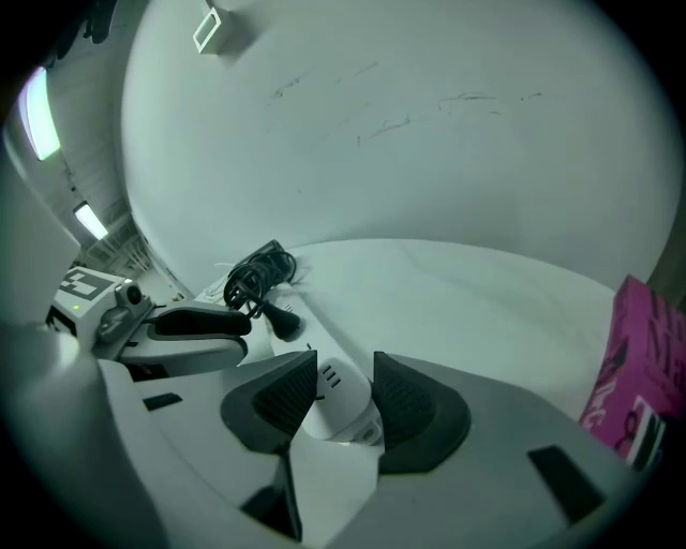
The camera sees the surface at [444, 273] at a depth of 16.5 cm.
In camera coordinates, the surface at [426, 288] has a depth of 16.1 cm.
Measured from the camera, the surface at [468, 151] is 16.5 cm away.
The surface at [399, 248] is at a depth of 23.9 cm.
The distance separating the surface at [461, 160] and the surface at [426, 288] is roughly 20.4 cm.
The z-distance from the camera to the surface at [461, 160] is 17.8 cm.
